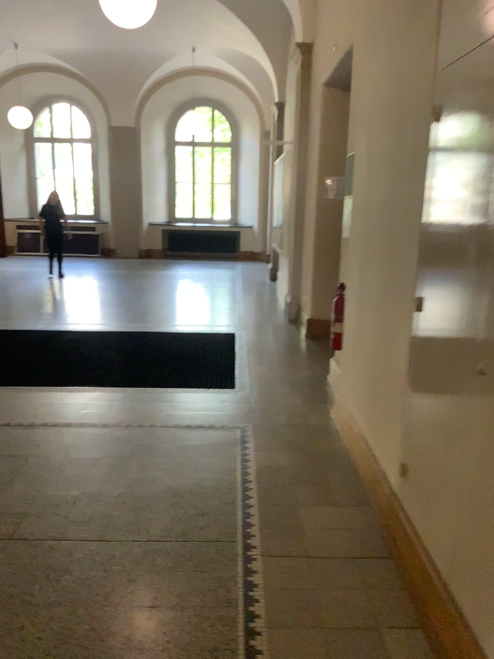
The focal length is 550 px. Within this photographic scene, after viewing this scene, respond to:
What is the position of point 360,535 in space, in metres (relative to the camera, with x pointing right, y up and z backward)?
(0.52, -0.96, -2.49)

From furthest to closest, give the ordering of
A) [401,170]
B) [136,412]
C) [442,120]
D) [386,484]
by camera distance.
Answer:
[136,412], [386,484], [401,170], [442,120]

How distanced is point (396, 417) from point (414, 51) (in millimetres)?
1527

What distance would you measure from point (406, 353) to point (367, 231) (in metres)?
0.92

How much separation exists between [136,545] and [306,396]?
2.17 m

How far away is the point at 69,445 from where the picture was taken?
10.8ft

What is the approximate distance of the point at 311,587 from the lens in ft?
7.01

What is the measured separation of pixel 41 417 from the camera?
3.71 metres

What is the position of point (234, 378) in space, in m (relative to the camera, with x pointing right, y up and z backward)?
(-0.10, -0.47, -4.65)

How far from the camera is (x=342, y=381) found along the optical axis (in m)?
3.37

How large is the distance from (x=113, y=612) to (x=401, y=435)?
1.29 meters

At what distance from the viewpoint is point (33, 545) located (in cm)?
235

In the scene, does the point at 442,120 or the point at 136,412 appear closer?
the point at 442,120

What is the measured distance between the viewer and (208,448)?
3.35m

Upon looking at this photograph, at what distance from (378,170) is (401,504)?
1595mm

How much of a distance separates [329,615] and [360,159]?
215 centimetres

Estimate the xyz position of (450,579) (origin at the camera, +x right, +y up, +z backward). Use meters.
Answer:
(0.63, -0.79, -1.70)

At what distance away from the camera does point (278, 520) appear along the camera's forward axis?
102 inches

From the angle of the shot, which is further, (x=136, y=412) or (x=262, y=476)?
(x=136, y=412)

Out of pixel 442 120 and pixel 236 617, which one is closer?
pixel 442 120

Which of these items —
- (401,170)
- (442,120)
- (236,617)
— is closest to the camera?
(442,120)

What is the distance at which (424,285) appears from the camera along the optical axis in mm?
1882

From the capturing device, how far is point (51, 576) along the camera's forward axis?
216 cm
